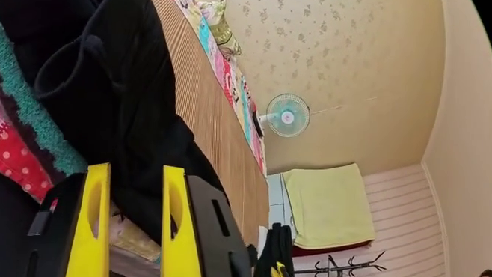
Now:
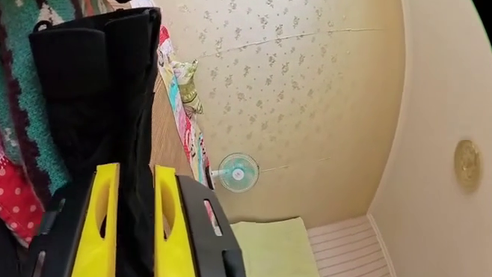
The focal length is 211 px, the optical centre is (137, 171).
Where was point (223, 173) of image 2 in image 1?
[272, 117]
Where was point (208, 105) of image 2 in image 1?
[246, 44]
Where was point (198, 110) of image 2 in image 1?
[236, 51]
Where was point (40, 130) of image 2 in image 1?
[13, 83]
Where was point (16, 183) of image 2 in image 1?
[21, 143]
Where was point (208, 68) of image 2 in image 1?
[239, 4]
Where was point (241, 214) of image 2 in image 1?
[295, 160]
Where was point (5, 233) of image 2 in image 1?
[20, 196]
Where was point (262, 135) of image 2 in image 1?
[309, 72]
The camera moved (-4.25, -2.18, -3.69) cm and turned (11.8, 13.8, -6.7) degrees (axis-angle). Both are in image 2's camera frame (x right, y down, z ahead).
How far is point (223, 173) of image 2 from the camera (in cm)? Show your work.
In image 1: (272, 117)
Lens distortion: too large to triangulate
Estimated depth ≈ 196.9 cm
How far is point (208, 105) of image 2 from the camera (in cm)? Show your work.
In image 1: (246, 44)
Lens distortion: too large to triangulate
Estimated depth ≈ 183.9 cm
